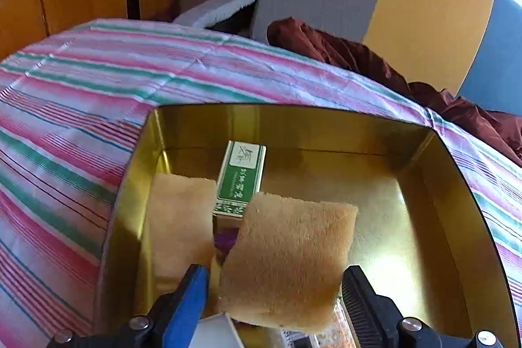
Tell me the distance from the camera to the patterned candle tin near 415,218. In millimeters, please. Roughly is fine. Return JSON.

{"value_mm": null}

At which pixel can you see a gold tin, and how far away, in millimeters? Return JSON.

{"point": [431, 171], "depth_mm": 251}

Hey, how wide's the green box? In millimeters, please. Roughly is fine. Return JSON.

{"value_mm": 31}

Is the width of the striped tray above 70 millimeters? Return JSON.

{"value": null}

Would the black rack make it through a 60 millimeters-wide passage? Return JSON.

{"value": null}

